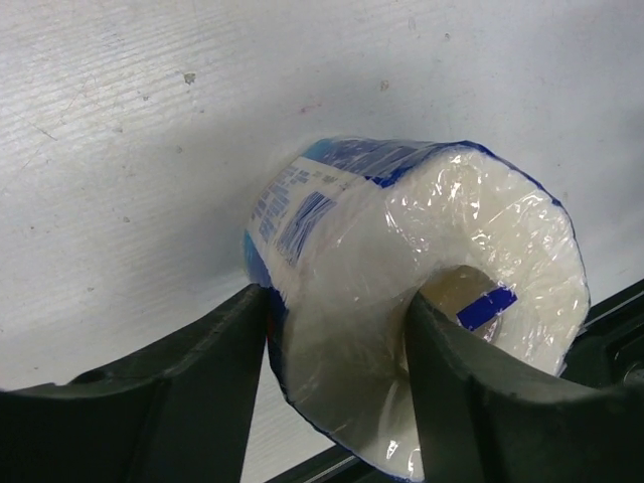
The spot at 432,51 has a depth from the camera of 22.4 centimeters.
The spot at 70,205 appears at a camera distance of 19.5 centimeters.
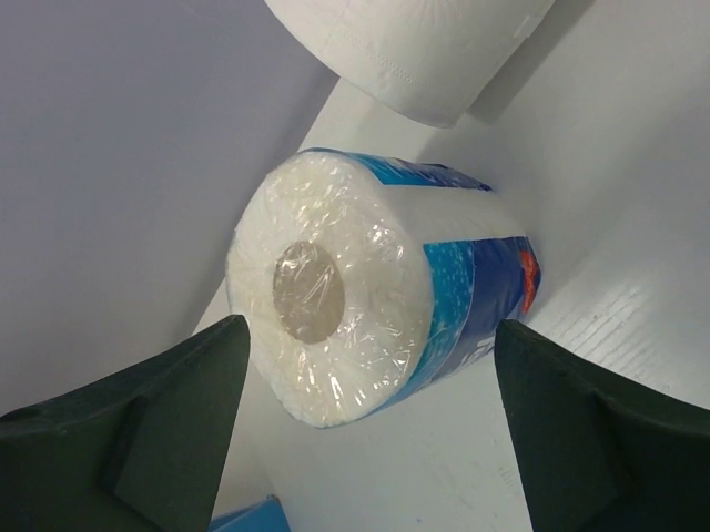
The spot at 144,147 has a depth from the camera of 26.6 centimeters.
The spot at 134,426 appears at a camera distance of 8.0 centimeters.
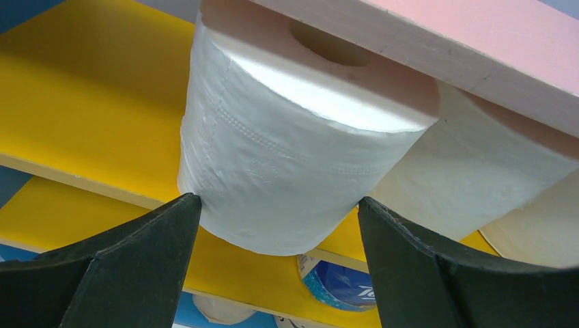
The spot at 360,301 has a depth from the camera of 26.5 centimeters.
The spot at 191,264 appears at a camera distance of 27.7 centimeters.
